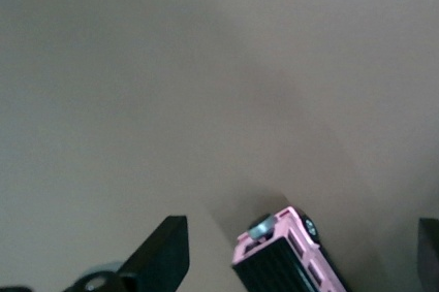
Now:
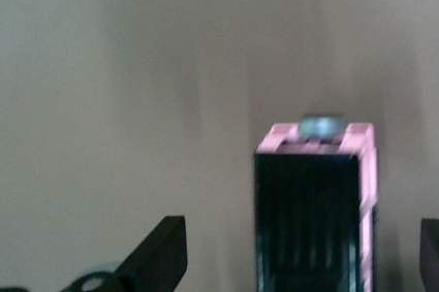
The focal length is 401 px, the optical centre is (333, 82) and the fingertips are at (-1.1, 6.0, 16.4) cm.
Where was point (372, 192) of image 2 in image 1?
[310, 243]
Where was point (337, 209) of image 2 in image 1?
[288, 270]
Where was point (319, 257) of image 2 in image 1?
out of view
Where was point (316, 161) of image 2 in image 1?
[265, 251]
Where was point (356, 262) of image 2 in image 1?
[316, 291]
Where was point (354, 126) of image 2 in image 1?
[280, 215]
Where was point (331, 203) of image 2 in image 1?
[283, 268]
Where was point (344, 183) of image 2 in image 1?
[283, 255]
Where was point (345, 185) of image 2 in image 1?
[284, 256]
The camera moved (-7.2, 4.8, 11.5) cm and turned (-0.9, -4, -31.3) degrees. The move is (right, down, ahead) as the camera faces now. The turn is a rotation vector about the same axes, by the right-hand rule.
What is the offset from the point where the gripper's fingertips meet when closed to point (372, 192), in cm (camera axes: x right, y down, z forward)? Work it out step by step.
In image 1: (310, 243)
Lens distortion: small
Without the rotation = (310, 243) rotated by (0.9, 4, 31.3) degrees = (259, 207)
Shift in x = 259 - 372 = -113 px
Pixels from centre = 259 - 333 = -74 px
Depth = (focal length * move right - pixels from centre * move ahead) / shift = (401 * (-7.2) - (-74) * 11.5) / (-113) = (-2887.2 - (-851)) / (-113) = -2036.2 / (-113) = 18.0 cm
Right of the camera = (x - centre x) * depth / focal length = (372 - 333) * 18.0 / 401 = 1.8 cm
Down from the camera = (y - centre y) * depth / focal length = (192 - 82) * 18.0 / 401 = 4.9 cm
Offset = (right, down, depth) - fingertips = (1.8, 4.9, 18.0) - (-1.1, 6.0, 16.4) = (2.9, -1.1, 1.6) cm
Between the fingers? no
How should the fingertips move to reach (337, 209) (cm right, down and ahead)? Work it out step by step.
In image 1: (288, 270)
Lens distortion: small
Without the rotation = (288, 270) rotated by (0.9, 4, 31.3) degrees = (228, 218)
Shift in x = 228 - 337 = -109 px
Pixels from centre = 228 - 333 = -105 px
Depth = (focal length * move right - pixels from centre * move ahead) / shift = (401 * (-7.2) - (-105) * 11.5) / (-109) = (-2887.2 - (-1207.5)) / (-109) = -1679.7 / (-109) = 15.4 cm
Right of the camera = (x - centre x) * depth / focal length = (337 - 333) * 15.4 / 401 = 0.2 cm
Down from the camera = (y - centre y) * depth / focal length = (209 - 82) * 15.4 / 401 = 4.9 cm
Offset = (right, down, depth) - fingertips = (0.2, 4.9, 15.4) - (-1.1, 6.0, 16.4) = (1.3, -1.1, -1.0) cm
Between the fingers? maybe
